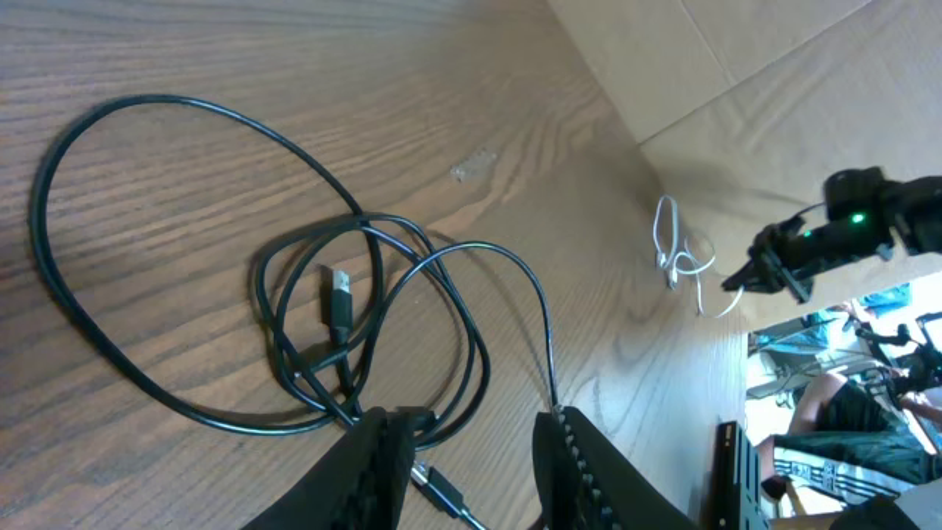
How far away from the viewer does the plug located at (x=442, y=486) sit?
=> 10.4 inches
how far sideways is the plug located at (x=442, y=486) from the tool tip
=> left 0.7 inches
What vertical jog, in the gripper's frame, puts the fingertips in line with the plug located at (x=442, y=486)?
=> down 6.1 inches
